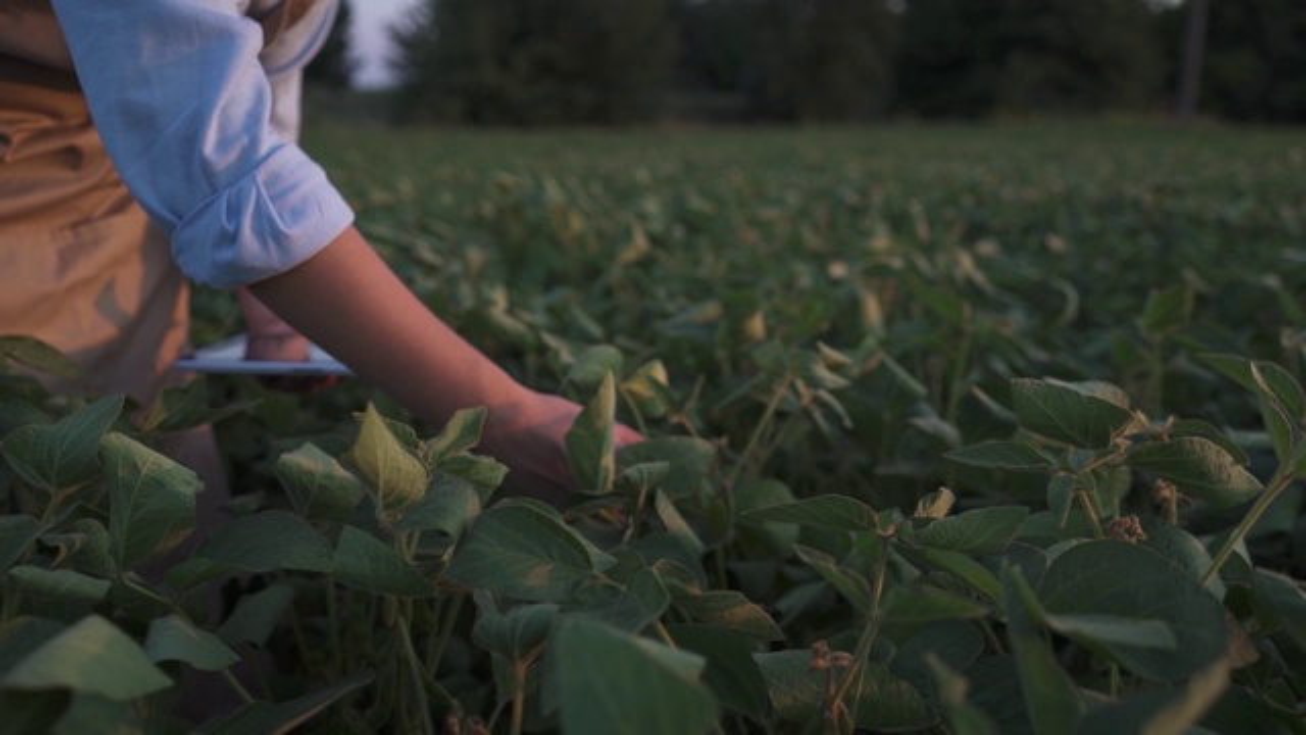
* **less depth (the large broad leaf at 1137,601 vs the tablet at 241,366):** the large broad leaf
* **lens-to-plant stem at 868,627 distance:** 1.31 m
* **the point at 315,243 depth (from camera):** 1.62 m
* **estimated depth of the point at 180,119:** 1.59 m
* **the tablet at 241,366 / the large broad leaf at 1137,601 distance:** 0.96 m
